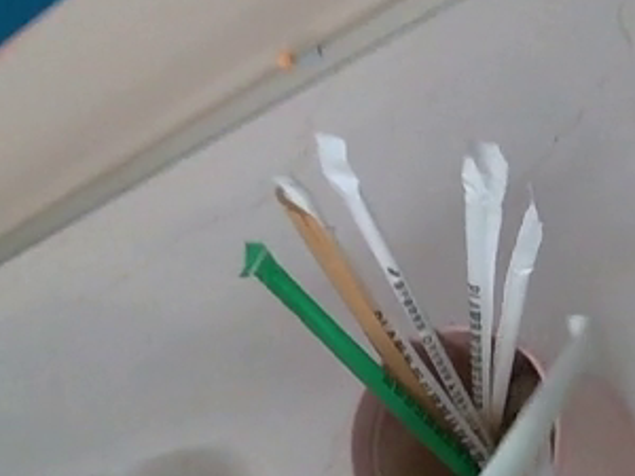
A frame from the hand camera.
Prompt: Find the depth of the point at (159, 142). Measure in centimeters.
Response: 67.0 centimeters.

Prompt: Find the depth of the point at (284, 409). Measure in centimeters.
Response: 51.7 centimeters.

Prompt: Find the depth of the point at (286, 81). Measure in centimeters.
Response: 60.9 centimeters.

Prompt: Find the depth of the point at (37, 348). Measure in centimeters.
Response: 68.5 centimeters.

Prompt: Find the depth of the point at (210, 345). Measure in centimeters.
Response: 57.1 centimeters.

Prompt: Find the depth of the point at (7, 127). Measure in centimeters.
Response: 64.9 centimeters.

